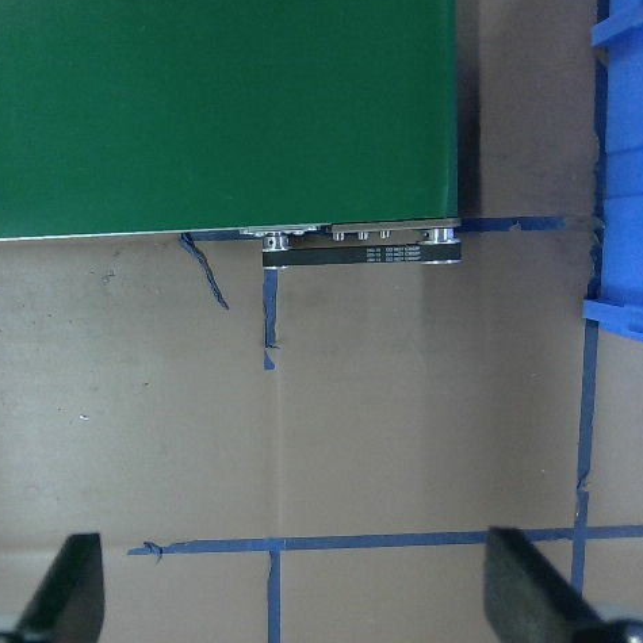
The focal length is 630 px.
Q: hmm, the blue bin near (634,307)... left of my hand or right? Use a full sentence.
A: To reach the blue bin near (634,307), the hand has to go right.
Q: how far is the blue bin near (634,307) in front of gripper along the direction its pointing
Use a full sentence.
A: Ignoring sideways offset, the blue bin near (634,307) is ahead of the fingertips along the approach axis by 24.0 cm.
